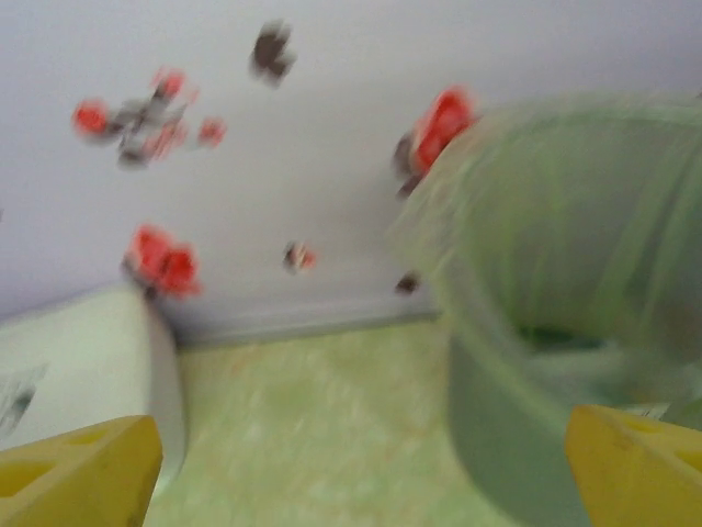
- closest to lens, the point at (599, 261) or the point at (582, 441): point at (582, 441)
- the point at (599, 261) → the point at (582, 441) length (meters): 0.366
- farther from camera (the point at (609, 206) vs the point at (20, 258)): point at (20, 258)
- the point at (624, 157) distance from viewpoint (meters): 0.329
